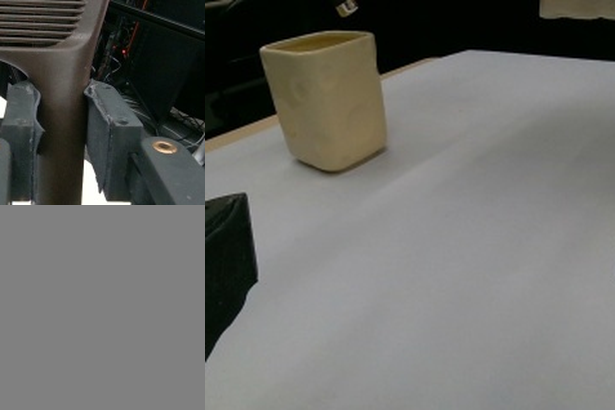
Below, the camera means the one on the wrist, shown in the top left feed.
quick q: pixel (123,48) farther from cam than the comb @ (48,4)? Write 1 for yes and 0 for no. 1
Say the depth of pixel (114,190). ~0.083 metres
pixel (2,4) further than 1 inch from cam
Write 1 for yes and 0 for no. 1
